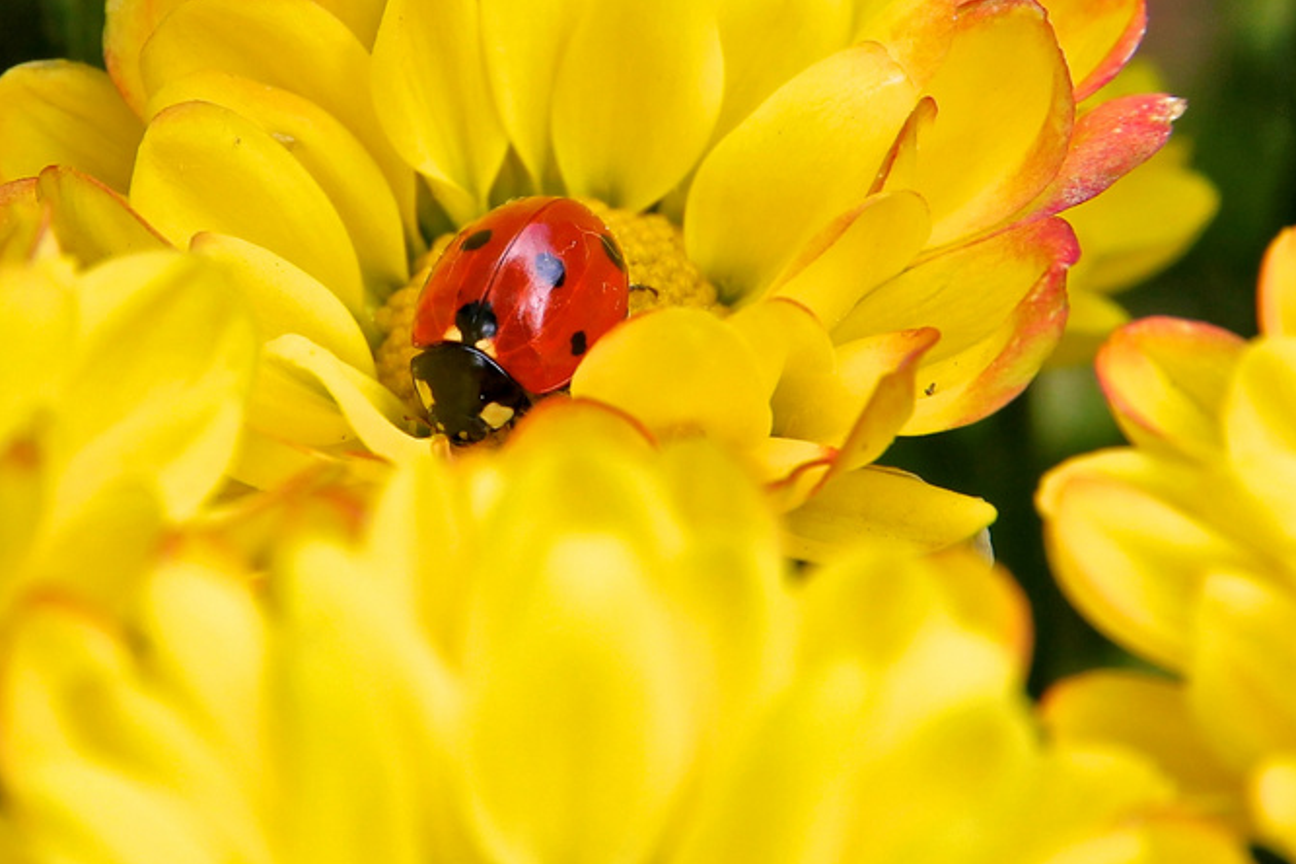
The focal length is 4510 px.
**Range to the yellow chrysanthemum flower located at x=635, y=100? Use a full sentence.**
The yellow chrysanthemum flower located at x=635, y=100 appears at a camera distance of 15.7 cm.

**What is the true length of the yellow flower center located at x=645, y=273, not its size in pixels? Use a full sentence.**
A ruler laid along the yellow flower center located at x=645, y=273 would read about 1.1 cm.

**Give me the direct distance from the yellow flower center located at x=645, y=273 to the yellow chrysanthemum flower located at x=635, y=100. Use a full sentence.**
The straight-line distance between the yellow flower center located at x=645, y=273 and the yellow chrysanthemum flower located at x=635, y=100 is 0.6 cm.

